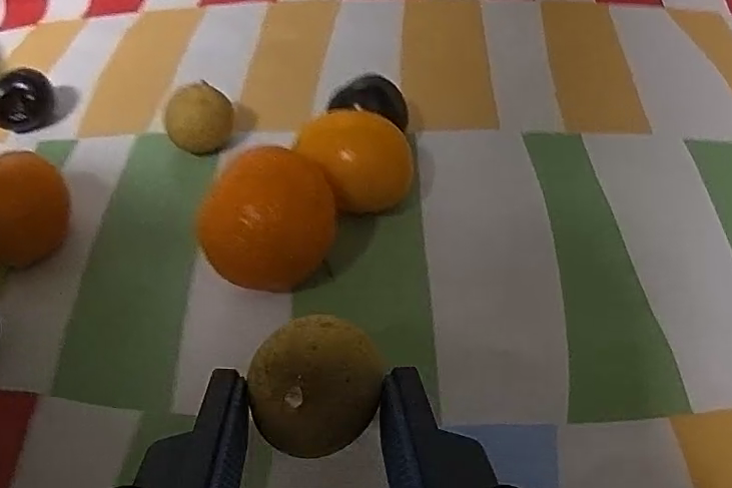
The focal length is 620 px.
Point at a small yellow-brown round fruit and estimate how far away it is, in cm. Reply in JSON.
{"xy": [317, 370], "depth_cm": 10.6}
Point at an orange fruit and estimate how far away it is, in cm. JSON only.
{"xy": [267, 215], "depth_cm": 15.6}
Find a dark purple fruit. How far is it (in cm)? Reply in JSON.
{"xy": [23, 98], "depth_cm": 23.4}
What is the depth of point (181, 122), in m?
0.212
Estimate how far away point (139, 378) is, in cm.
16.0
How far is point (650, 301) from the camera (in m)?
0.161
